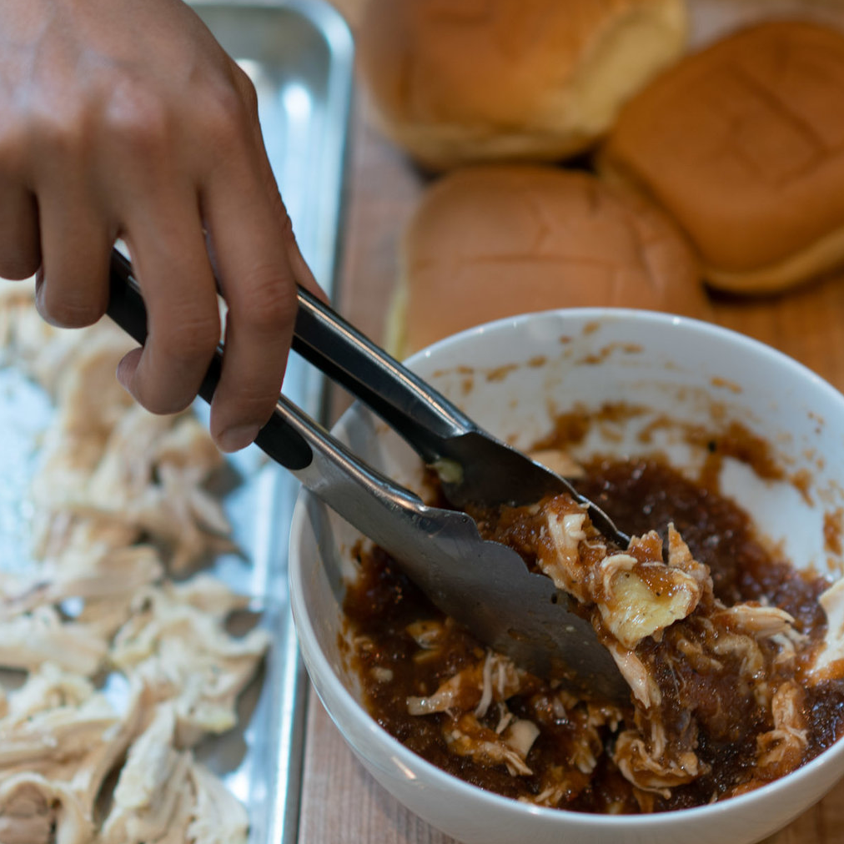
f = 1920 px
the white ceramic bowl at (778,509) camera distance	52.5 cm.
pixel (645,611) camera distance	46.1 cm.
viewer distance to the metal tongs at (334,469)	45.3 cm.
